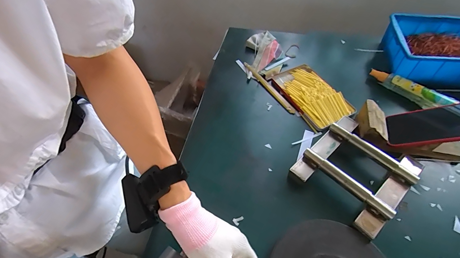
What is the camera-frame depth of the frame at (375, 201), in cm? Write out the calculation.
Edges: (305, 149), (392, 218)
Actual size across the view ≈ 21.7 cm
Apparent size = √((392 - 305)² + (218 - 149)²) = 111 px
Focal length ≈ 250 px
Distance from the camera = focal length · actual size / apparent size = 250 · 21.7 / 111 = 48.9 cm
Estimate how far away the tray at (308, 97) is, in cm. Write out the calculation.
Edges: (288, 69), (337, 121)
Actual size across the view ≈ 18.1 cm
Apparent size = √((337 - 288)² + (121 - 69)²) = 71 px
Distance from the camera = focal length · actual size / apparent size = 250 · 18.1 / 71 = 63.7 cm
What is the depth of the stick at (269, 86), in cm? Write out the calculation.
Edges: (244, 63), (294, 113)
Actual size across the view ≈ 18.8 cm
Apparent size = √((294 - 244)² + (113 - 63)²) = 71 px
Distance from the camera = focal length · actual size / apparent size = 250 · 18.8 / 71 = 66.2 cm
